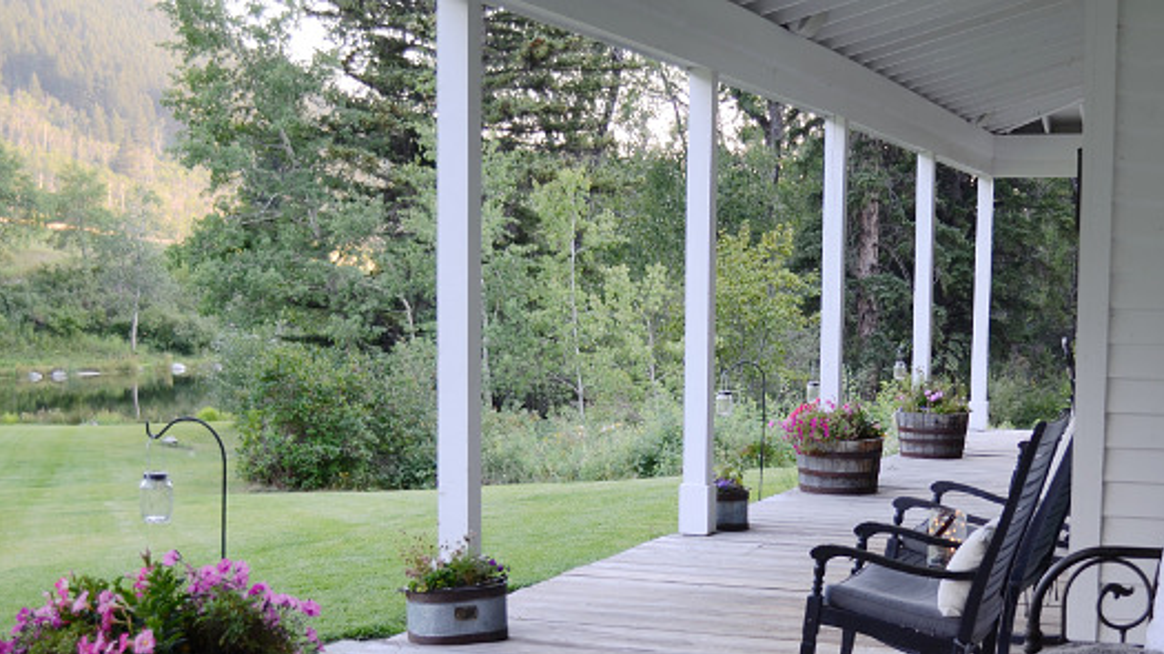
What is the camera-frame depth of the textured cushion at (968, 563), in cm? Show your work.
Opposite edges: (980, 526), (943, 617)
True span across the line of sight ≈ 30.5 cm
Apparent span = √((980 − 943)² + (617 − 526)²) = 98 px
Focal length ≈ 1460 px
Distance from the camera = focal length × true span ÷ apparent span = 1460 × 30.5 ÷ 98 = 454.4 cm
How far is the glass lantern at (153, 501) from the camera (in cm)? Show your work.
Opposite edges: (155, 471), (155, 524)
True span across the line of sight ≈ 15.7 cm
Apparent span = 524 − 471 = 53 px
Distance from the camera = focal length × true span ÷ apparent span = 1460 × 15.7 ÷ 53 = 432.5 cm
